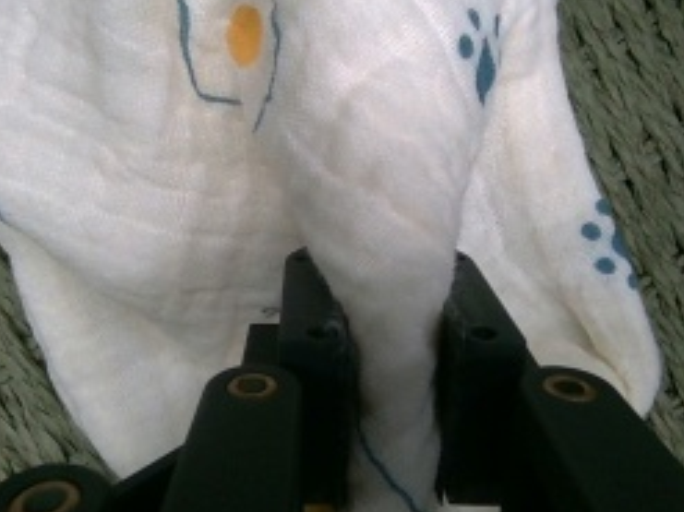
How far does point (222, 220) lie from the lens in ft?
0.313

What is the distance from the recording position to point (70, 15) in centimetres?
9.2

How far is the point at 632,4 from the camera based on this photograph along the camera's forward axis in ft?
0.418

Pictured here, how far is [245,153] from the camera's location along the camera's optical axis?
0.307 ft

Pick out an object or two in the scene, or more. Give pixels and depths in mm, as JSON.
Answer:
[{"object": "white cloth", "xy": [192, 184], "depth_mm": 94}]

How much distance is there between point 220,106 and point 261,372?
0.139ft

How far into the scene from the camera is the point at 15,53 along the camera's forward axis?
3.64 inches

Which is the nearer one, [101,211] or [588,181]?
[101,211]

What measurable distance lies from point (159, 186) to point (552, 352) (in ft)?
0.274

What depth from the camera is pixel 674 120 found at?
13.2cm

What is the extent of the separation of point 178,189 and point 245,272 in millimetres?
17

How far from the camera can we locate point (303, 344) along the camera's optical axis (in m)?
0.077

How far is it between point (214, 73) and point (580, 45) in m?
0.079

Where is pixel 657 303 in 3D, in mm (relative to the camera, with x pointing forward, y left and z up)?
(136, -70, -11)

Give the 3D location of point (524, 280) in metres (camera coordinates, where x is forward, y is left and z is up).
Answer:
(0.120, -0.036, -0.005)

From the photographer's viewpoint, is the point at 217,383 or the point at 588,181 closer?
the point at 217,383

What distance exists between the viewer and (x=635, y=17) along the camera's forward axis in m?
0.128

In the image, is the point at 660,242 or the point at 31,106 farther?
the point at 660,242
